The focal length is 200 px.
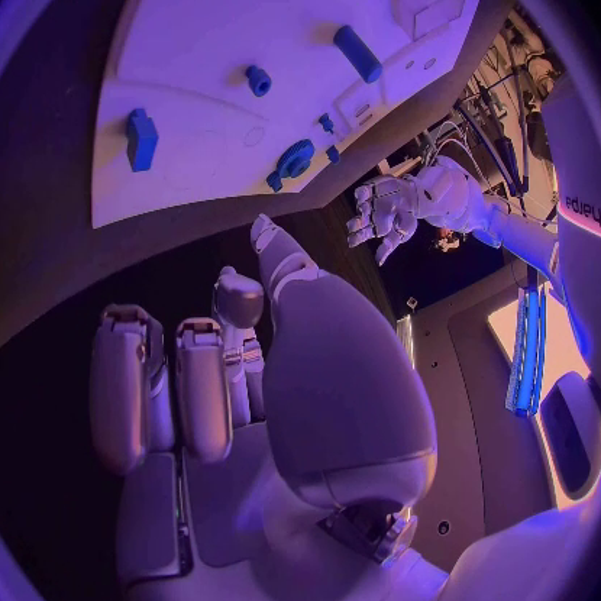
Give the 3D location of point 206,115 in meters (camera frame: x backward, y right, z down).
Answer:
(-0.108, -0.066, -0.110)

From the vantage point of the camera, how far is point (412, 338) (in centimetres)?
243.7

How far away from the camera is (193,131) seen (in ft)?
0.369

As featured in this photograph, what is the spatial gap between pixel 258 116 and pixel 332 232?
1582mm

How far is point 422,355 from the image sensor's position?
208.2cm

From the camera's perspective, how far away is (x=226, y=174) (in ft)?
0.638

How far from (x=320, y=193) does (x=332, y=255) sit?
3.082ft

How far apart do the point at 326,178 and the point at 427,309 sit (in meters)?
2.944

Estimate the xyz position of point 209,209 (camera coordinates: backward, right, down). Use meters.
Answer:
(-0.242, -0.125, -0.103)

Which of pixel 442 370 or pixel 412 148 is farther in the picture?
pixel 442 370

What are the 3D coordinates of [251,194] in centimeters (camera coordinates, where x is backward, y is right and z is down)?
(-28.3, -7.5, -13.4)

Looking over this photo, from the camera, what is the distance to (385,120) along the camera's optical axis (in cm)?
31.7

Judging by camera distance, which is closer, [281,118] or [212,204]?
[281,118]

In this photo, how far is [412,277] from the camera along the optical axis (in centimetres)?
264.0

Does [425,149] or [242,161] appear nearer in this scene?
[242,161]

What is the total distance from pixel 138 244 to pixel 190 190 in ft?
0.290

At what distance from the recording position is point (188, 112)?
96mm

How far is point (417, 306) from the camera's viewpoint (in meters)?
2.729

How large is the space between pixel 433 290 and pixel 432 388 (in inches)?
57.47

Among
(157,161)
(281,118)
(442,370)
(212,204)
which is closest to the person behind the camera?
(157,161)

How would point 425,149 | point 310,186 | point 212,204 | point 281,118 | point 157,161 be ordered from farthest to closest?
point 425,149 → point 310,186 → point 212,204 → point 281,118 → point 157,161

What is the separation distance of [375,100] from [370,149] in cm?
26.2

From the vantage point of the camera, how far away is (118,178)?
9.1 cm
